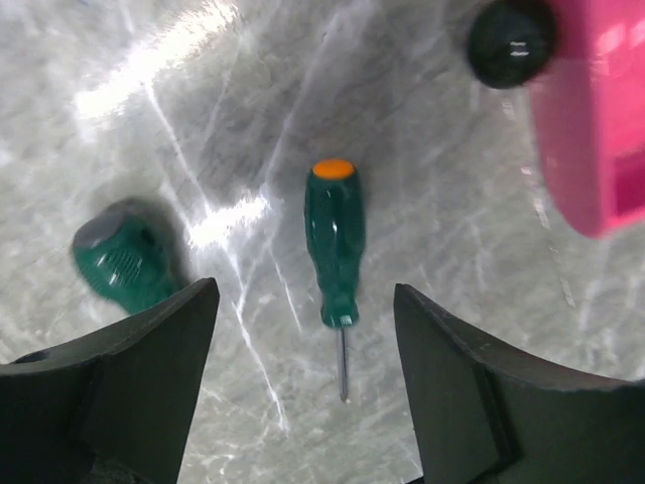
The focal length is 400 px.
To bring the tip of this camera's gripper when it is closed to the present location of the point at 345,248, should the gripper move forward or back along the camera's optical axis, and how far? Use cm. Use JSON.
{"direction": "forward", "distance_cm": 2.2}

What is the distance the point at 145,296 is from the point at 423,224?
0.133 meters

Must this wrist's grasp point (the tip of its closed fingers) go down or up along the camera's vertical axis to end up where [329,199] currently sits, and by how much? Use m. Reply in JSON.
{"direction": "up", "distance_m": 0.036}

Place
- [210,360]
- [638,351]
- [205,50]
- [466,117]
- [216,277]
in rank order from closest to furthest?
1. [205,50]
2. [466,117]
3. [216,277]
4. [210,360]
5. [638,351]

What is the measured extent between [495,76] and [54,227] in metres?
0.193

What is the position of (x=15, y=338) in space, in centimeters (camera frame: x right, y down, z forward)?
(-16.1, 4.9, 20.6)

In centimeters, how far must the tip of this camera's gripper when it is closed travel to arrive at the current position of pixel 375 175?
6.6

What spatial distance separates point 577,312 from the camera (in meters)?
0.238

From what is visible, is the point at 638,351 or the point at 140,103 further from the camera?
the point at 638,351

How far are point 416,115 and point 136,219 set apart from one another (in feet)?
0.417

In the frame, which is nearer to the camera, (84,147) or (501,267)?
(84,147)

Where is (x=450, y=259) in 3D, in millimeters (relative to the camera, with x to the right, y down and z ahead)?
(69, 8, 209)

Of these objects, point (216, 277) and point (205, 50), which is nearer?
point (205, 50)

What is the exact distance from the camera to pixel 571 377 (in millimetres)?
66

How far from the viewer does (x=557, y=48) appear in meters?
0.127

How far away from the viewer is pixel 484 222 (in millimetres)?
200

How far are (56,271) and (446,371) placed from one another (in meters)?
0.187

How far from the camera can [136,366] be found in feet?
0.280

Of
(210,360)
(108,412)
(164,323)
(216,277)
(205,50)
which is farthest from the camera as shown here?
(210,360)

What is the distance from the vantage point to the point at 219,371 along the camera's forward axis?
0.232 meters

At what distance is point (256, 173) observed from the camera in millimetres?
175

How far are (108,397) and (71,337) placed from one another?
16.5 centimetres

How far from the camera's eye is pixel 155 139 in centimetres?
16.4

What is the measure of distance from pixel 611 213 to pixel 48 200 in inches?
9.11

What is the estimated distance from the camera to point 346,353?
0.235 meters

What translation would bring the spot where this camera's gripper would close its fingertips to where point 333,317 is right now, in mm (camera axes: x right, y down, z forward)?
(12, 18, 47)

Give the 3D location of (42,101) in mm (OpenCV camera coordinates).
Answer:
(-109, -56, 152)
